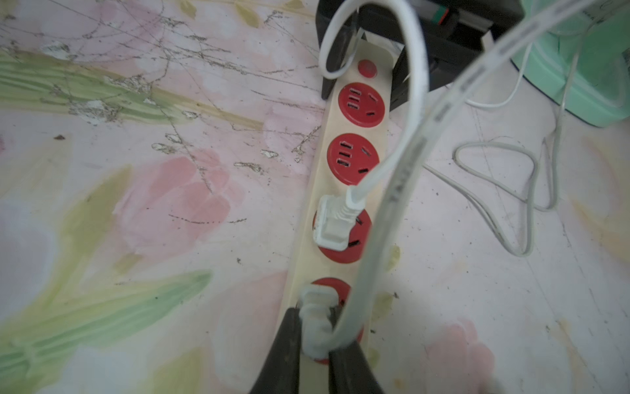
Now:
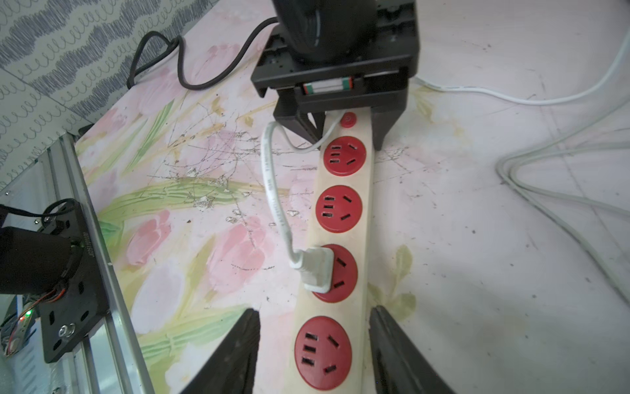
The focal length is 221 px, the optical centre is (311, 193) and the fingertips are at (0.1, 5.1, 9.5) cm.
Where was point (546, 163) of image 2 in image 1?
[474, 150]
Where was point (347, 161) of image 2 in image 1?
[367, 112]
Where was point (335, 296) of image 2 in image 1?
[349, 256]
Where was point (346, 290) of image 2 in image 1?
[360, 250]
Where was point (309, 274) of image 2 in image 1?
[347, 223]
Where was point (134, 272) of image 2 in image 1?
out of view
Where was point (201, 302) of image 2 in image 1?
[106, 275]
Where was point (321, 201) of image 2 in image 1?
[335, 146]
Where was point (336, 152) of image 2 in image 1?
[354, 97]
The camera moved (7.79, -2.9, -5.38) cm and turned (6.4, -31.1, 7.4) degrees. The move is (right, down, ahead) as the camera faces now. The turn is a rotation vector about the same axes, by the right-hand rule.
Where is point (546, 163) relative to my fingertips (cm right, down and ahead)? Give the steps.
Match in image 1: (474, 150)
Lens distortion: small
Without the rotation = (474, 150) rotated by (-6.4, 31.1, -7.4) degrees = (806, 91)
Parallax in x = 806 - 546 = 260 px
Pixels from centre = 806 - 311 = 495 px
Depth = (focal length · move right - pixels from centre · move ahead) / parallax = (221 · 7.79 - 495 · (-5.38)) / 260 = (1721.59 - (-2663.1)) / 260 = 4384.69 / 260 = 16.9 cm
Right of the camera ≈ 18.0 cm
Down from the camera ≈ -2.1 cm
Offset = (right, down, depth) - fingertips = (18.0, -2.1, 16.9) - (0.1, 5.1, 9.5) = (17.9, -7.2, 7.4) cm
Between the fingers? no
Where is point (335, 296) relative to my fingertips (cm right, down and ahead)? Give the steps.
Match in image 1: (349, 256)
Lens distortion: small
Without the rotation = (349, 256) rotated by (-6.4, 31.1, -7.4) degrees = (523, 293)
Parallax in x = 523 - 335 = 188 px
Pixels from centre = 523 - 311 = 212 px
Depth = (focal length · move right - pixels from centre · move ahead) / parallax = (221 · 7.79 - 212 · (-5.38)) / 188 = (1721.59 - (-1140.56)) / 188 = 2862.15 / 188 = 15.2 cm
Right of the camera ≈ 1.7 cm
Down from the camera ≈ 6.6 cm
Offset = (right, down, depth) - fingertips = (1.7, 6.6, 15.2) - (0.1, 5.1, 9.5) = (1.6, 1.5, 5.7) cm
Between the fingers? no
